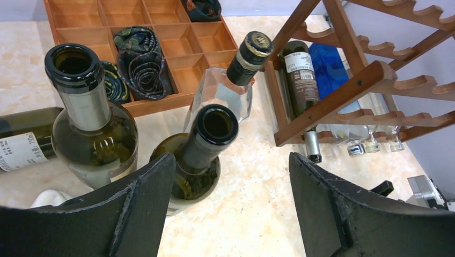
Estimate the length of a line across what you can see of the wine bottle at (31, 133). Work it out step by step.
Physical size: about 7.2 cm
Endpoints: (31, 111), (31, 164)
Size in the image = 164 - 111 = 53 px
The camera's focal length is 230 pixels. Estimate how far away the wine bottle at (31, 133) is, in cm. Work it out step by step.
Depth = focal length * physical size / size in the image = 230 * 7.2 / 53 = 31.2 cm
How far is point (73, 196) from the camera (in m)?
0.340
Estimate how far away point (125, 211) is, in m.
0.081
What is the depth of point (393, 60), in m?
0.680
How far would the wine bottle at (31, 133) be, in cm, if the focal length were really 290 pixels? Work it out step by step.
Depth = focal length * physical size / size in the image = 290 * 7.2 / 53 = 39.4 cm
